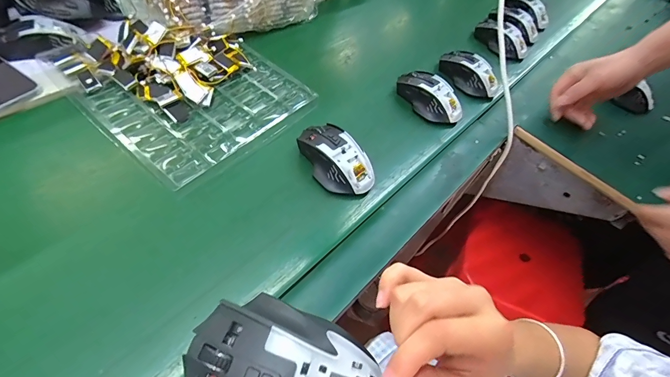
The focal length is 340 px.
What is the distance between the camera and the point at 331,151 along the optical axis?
42.3 cm

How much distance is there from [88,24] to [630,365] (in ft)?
2.640

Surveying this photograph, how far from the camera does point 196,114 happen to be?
469 millimetres

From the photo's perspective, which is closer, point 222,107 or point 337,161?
point 337,161

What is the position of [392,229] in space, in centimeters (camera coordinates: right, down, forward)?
(7.1, 5.0, 42.2)

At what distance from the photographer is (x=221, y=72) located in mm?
517

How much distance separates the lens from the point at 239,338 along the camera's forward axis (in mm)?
193

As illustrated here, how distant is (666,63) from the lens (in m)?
0.506

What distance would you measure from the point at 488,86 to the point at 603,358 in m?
0.428

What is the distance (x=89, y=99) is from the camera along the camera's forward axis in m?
0.461

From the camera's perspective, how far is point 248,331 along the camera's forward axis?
19.5cm

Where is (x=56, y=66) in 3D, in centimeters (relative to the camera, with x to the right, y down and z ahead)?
(-37.7, -16.5, 46.5)

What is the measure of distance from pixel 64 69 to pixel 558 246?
966 millimetres

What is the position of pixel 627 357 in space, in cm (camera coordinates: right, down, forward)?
(26.2, 15.2, 30.8)

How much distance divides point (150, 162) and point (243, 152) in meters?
0.112

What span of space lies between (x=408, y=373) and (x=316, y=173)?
286mm

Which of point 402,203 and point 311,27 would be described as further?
point 311,27

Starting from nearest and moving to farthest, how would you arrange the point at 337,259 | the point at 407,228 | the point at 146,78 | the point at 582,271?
the point at 337,259, the point at 407,228, the point at 146,78, the point at 582,271

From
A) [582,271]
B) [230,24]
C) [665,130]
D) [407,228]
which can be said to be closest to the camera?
[407,228]

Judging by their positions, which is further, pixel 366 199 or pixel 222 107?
pixel 222 107

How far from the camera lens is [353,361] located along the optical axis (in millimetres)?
198

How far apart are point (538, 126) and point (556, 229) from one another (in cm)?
31.9

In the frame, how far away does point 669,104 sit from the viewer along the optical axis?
0.644 metres
